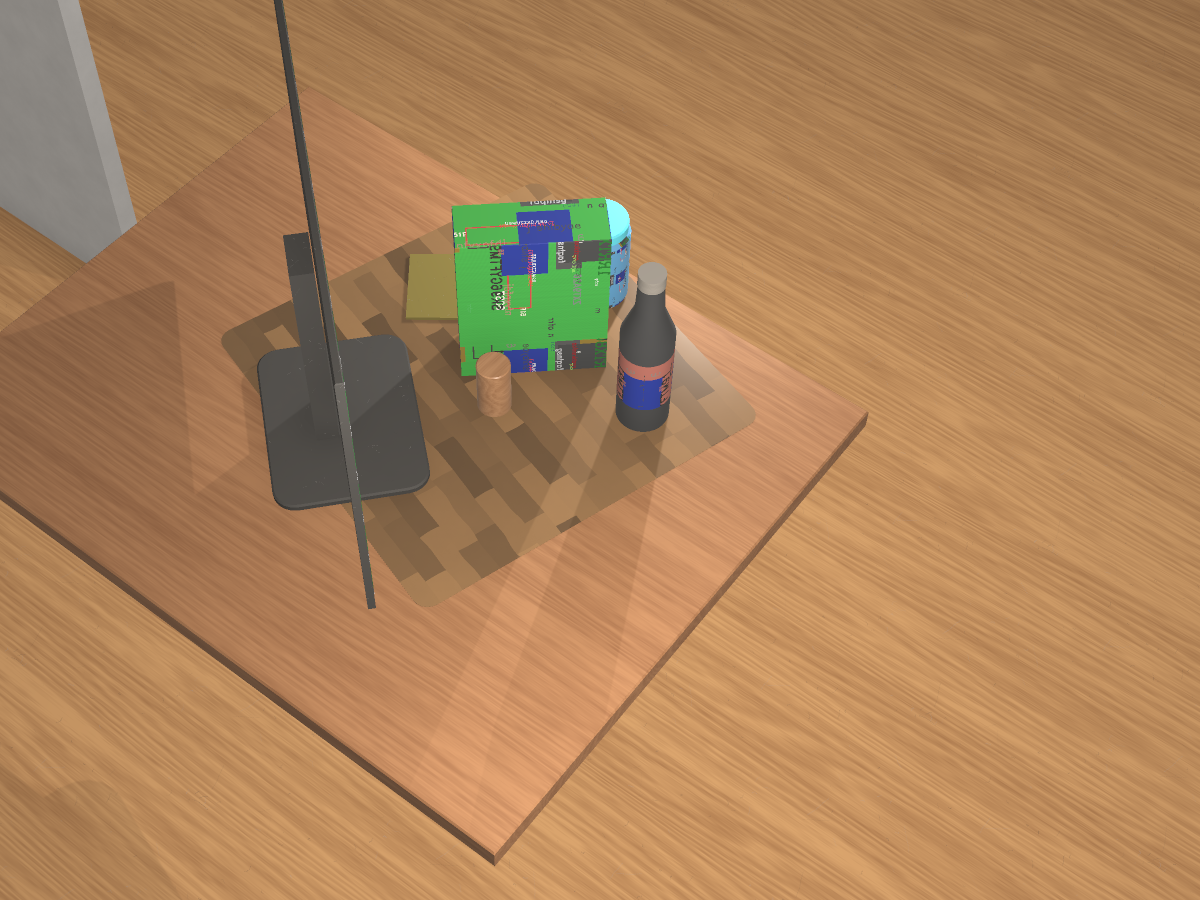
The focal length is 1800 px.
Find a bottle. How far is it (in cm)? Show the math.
Pixel: (646, 354)
Edges: (619, 345), (674, 348)
Size in the image = √((674 − 619)² + (348 − 345)²) = 55 px
Physical size ≈ 5.8 cm
Depth = focal length × physical size ÷ size in the image = 1800 × 5.8 ÷ 55 = 189.8 cm
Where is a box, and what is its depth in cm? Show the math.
Pixel: (533, 283)
Edges: (456, 291), (609, 282)
Size in the image = √((609 − 456)² + (291 − 282)²) = 153 px
Physical size ≈ 16.4 cm
Depth = focal length × physical size ÷ size in the image = 1800 × 16.4 ÷ 153 = 192.9 cm
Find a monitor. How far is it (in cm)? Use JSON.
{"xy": [367, 381], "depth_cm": 202.0}
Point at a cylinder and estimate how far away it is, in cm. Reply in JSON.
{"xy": [493, 384], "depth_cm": 195.8}
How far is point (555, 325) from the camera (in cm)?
198.4
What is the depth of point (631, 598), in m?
1.875
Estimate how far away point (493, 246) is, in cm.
187.1
